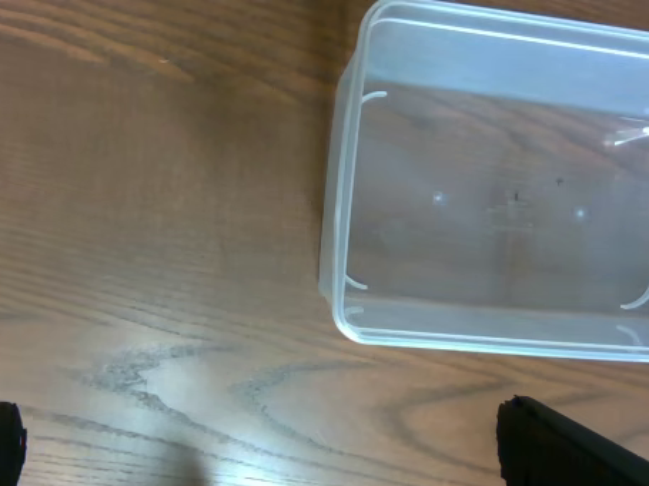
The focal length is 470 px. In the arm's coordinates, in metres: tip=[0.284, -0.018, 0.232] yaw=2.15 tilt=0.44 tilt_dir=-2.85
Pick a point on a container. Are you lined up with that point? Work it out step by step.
Container: pixel (527, 214)
Going straight down, the gripper lands at: (229, 290)
Gap right in the image ≈ 0.230 m
Gap up in the image ≈ 0.060 m
Image right, in the arm's axes = (cos(yaw), sin(yaw)) = (cos(2.15), sin(2.15)) = (-0.547, 0.837)
Image up, in the arm's axes = (-sin(yaw), cos(yaw)) = (-0.837, -0.547)
Move = gap right × image right + gap up × image up = 0.230 × (-0.547, 0.837) + 0.060 × (-0.837, -0.547) = (-0.176, 0.160) m
Goal = tip + move = (0.284, -0.018) + (-0.176, 0.160) = (0.108, 0.142) m
Distance to move = √((-0.176)² + 0.160²) = 0.238 m
Lined up (within 0.02 m)? 0.238 ≥ 0.02, so no
